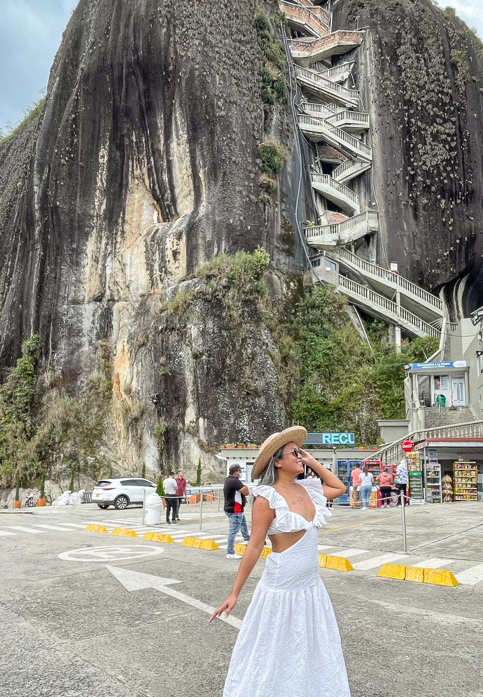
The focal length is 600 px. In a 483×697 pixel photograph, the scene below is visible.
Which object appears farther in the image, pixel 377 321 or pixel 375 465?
pixel 377 321

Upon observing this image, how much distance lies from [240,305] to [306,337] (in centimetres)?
427

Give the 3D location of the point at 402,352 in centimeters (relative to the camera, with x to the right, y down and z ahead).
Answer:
(893, 23, 3292)

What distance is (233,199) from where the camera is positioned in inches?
1288

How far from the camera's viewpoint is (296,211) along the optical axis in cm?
3617

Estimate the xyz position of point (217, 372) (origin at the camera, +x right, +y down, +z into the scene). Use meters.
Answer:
(-1.16, 1.14, 28.68)

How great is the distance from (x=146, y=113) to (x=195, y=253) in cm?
1009

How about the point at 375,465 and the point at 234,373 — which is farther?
the point at 234,373

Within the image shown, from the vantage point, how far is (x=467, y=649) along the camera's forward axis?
4.89 m

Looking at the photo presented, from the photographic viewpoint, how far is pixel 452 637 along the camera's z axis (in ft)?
17.2

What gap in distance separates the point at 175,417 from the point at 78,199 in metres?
15.8

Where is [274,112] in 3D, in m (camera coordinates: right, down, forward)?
(2.02, -14.59, 36.24)

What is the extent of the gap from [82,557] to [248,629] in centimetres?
767

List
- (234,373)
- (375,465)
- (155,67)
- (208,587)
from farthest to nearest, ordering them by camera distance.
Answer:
(155,67) > (234,373) > (375,465) > (208,587)

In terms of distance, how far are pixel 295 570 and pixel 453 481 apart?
20.6 metres

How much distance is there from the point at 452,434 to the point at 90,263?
2254 cm

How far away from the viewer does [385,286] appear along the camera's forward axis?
36625 millimetres

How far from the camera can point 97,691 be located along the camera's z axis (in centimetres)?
400

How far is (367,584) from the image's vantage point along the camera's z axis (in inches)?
300

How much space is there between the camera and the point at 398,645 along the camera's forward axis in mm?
4969

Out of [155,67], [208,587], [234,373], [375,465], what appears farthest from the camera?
[155,67]

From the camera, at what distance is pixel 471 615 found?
6.03 meters

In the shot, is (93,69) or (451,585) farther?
(93,69)
